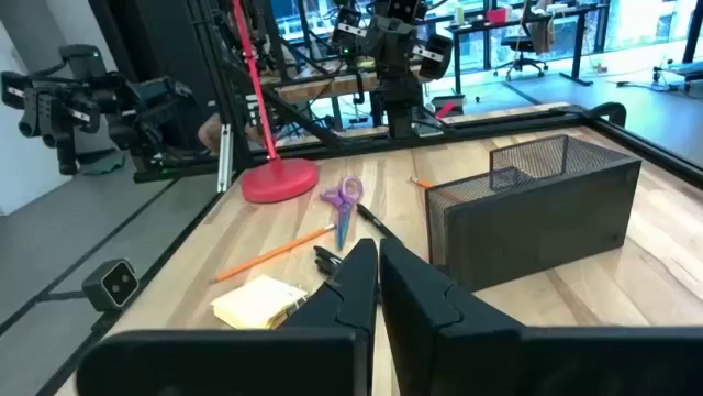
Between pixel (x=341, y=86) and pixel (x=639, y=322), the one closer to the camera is pixel (x=639, y=322).
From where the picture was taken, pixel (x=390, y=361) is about 30.4 cm away.
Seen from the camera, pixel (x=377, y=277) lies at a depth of 8.1 cm.
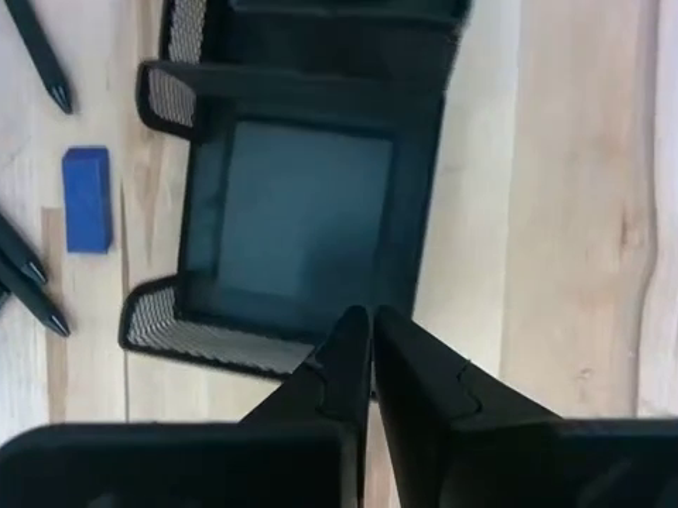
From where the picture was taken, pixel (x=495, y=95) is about 18.5 cm away.
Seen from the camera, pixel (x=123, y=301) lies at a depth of 22.0 cm.
